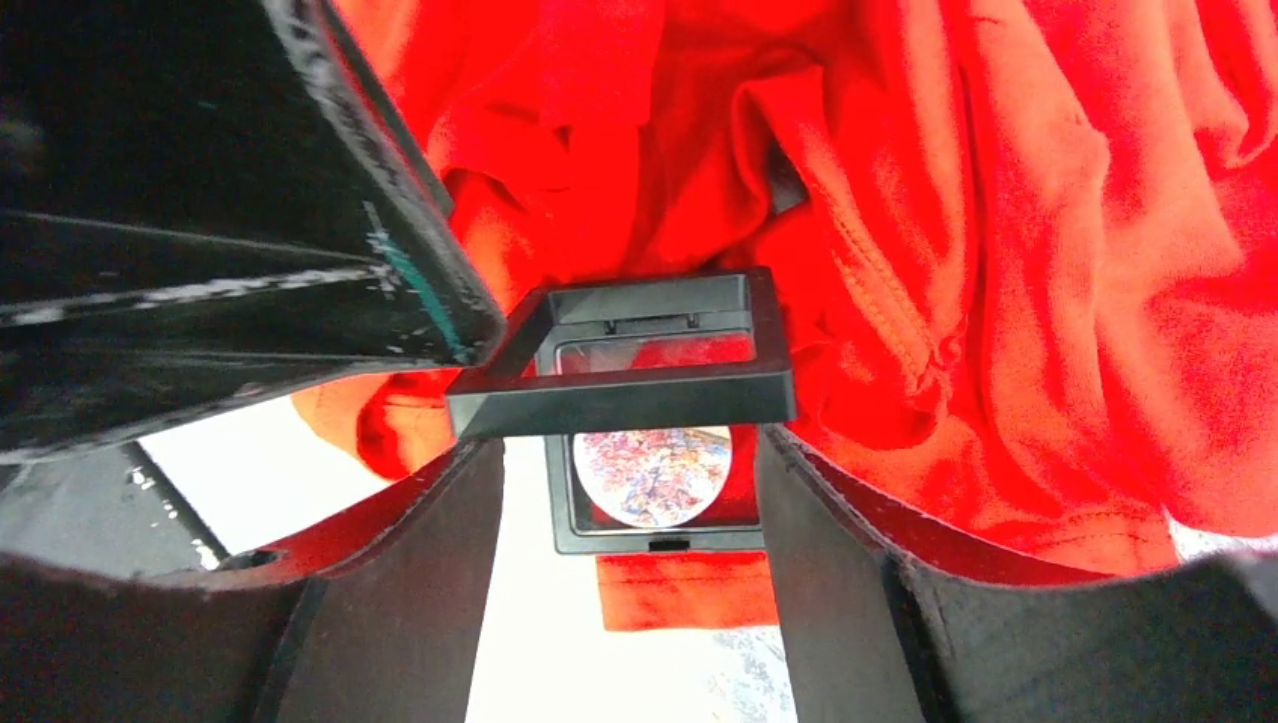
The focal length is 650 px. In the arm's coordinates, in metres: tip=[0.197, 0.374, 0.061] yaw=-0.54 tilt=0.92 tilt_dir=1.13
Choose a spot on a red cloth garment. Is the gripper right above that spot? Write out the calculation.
Red cloth garment: pixel (1022, 252)
Going straight down, the gripper lands at: (628, 437)
Error right in the picture ≈ 0.088 m
Error up in the picture ≈ 0.042 m
Picture right, in the arm's axes = (cos(yaw), sin(yaw)) = (cos(-0.54), sin(-0.54)) = (0.858, -0.514)
Picture up, in the arm's axes = (-sin(yaw), cos(yaw)) = (0.514, 0.858)
Move = error right · picture right + error up · picture up = 0.088 · (0.858, -0.514) + 0.042 · (0.514, 0.858) = (0.097, -0.009) m
Goal = tip + move = (0.197, 0.374) + (0.097, -0.009) = (0.294, 0.365) m
Length of the move = √(0.097² + (-0.009)²) = 0.097 m
Lined up (within 0.02 m)? 0.097 ≥ 0.02, so no
